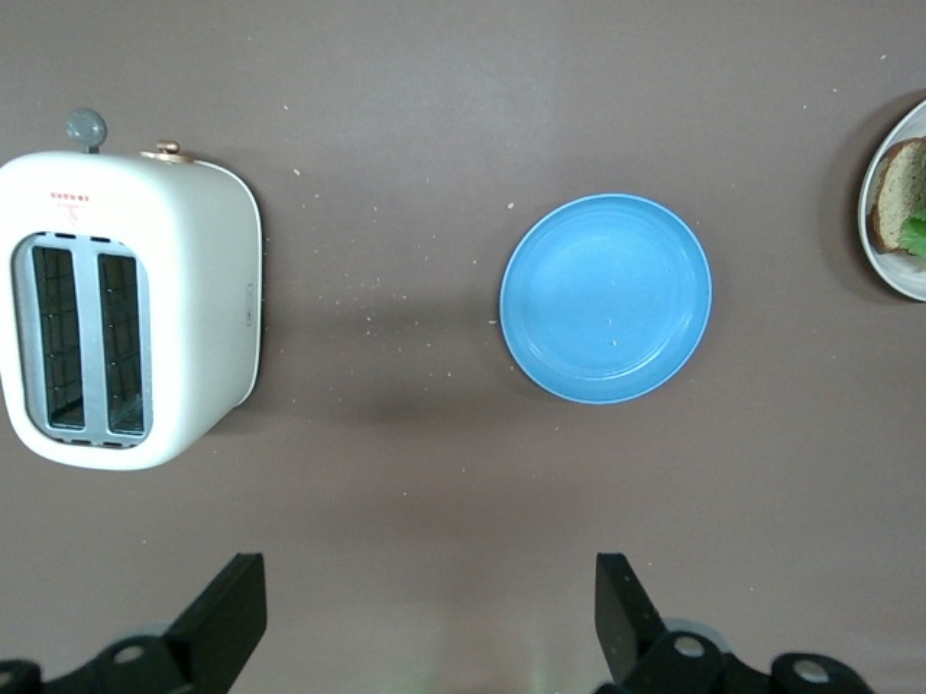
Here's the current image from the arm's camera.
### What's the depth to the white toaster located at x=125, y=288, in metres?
about 0.405 m

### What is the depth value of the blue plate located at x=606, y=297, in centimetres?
about 53.8 cm

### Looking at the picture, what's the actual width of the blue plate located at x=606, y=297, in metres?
about 0.199 m

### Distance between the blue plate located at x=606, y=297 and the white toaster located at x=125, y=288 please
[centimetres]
about 40.5 cm

